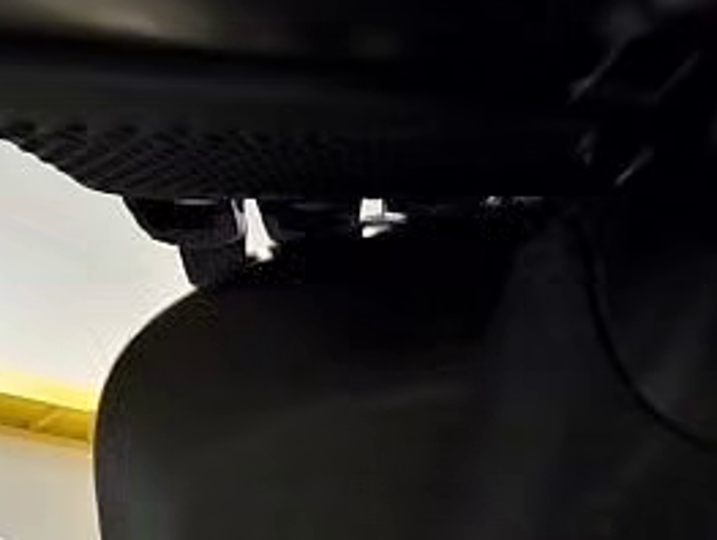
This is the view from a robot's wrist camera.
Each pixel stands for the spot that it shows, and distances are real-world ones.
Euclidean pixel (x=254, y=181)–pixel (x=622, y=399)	3.9 centimetres.
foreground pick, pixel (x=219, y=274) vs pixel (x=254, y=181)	Pixel (x=254, y=181).
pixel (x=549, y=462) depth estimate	6.7 centimetres.
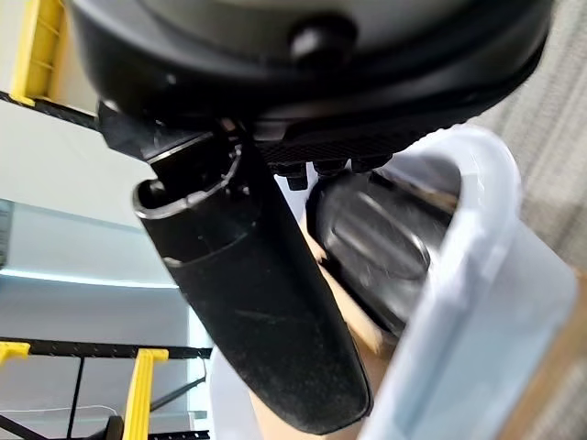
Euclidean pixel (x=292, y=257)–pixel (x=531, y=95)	77.7 centimetres.
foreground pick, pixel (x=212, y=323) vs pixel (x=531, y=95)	Pixel (x=212, y=323).
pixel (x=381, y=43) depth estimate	4.5 centimetres.
